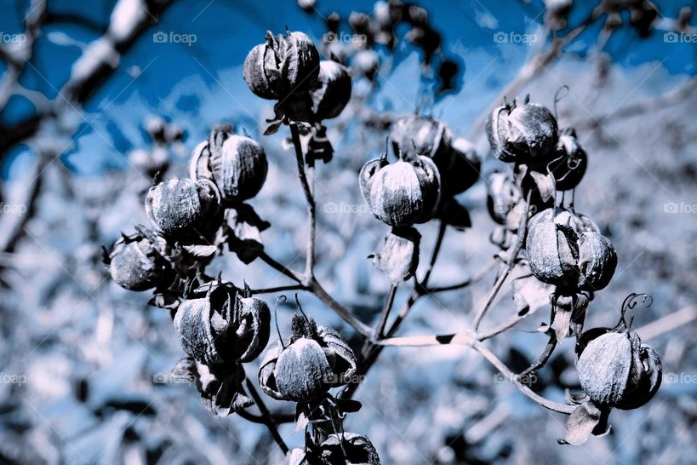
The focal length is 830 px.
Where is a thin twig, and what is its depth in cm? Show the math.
Pixel: (266, 416)
Endpoints: (247, 378), (287, 454)
Apparent span = √((287 − 247)² + (454 − 378)²) = 86 px
True span ≈ 1.1 cm
Depth = focal length × true span / apparent span = 830 × 1.1 / 86 = 10.6 cm
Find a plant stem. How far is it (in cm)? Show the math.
Pixel: (307, 199)
Endpoints: (294, 123), (312, 278)
Apparent span = √((312 − 294)² + (278 − 123)²) = 156 px
True span ≈ 2.0 cm
Depth = focal length × true span / apparent span = 830 × 2.0 / 156 = 10.6 cm
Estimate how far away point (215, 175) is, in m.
0.105
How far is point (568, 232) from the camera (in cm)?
9.9
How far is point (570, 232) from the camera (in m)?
0.099
